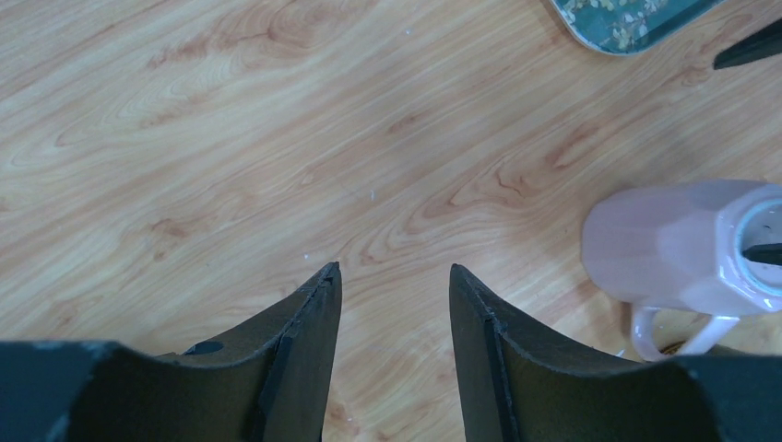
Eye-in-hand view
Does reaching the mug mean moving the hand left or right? right
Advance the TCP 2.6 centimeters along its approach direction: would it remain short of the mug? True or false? True.
